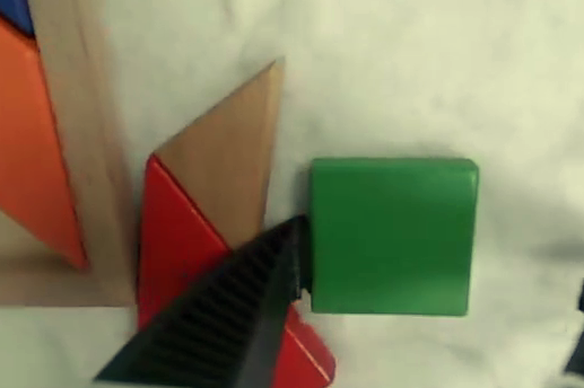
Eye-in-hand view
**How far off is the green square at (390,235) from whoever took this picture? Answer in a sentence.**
The green square at (390,235) is at a depth of 105 mm.

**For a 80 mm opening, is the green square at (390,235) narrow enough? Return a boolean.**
True

